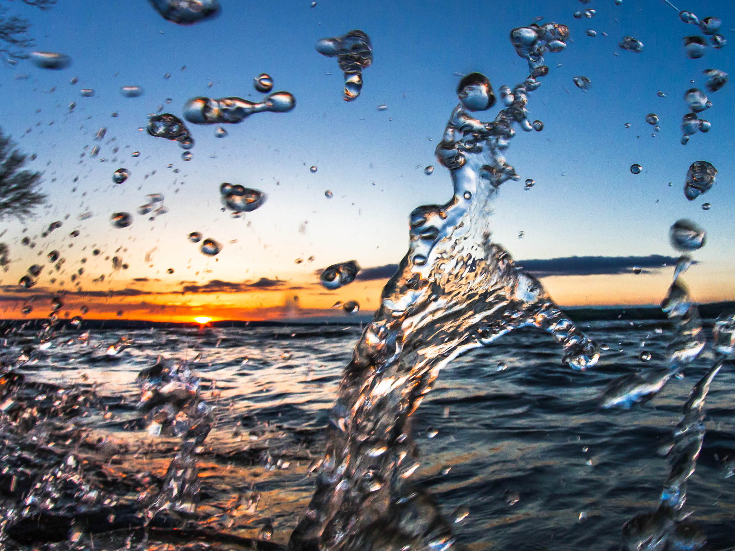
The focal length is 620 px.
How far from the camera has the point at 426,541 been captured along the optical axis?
7.03 ft

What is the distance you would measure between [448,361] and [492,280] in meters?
0.50

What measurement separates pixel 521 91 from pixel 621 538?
7.90ft

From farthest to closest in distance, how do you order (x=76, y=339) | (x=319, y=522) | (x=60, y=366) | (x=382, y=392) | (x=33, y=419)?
1. (x=76, y=339)
2. (x=60, y=366)
3. (x=33, y=419)
4. (x=382, y=392)
5. (x=319, y=522)

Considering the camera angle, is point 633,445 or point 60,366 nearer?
point 633,445

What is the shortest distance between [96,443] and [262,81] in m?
2.43

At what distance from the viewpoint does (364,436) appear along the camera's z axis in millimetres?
2421

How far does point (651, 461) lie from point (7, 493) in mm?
3141

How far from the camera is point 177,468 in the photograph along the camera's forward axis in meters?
3.36

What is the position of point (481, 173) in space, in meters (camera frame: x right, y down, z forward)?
(0.53, -0.46, 2.76)

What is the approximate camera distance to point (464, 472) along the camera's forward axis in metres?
3.15

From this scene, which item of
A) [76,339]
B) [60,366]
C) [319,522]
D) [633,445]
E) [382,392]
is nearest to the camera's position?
[319,522]

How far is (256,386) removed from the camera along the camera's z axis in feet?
20.3

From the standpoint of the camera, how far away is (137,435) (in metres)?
4.21

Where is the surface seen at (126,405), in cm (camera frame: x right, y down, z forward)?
(-193, 107, 531)

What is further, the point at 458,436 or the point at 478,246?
the point at 458,436

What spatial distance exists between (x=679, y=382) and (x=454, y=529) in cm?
364

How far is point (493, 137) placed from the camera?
3012 mm

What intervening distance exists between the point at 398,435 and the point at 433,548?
0.50 metres

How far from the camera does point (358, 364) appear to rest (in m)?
2.53

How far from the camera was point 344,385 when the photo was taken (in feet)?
8.10

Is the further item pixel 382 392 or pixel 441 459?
pixel 441 459

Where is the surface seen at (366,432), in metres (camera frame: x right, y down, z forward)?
(0.01, 0.62, 2.44)
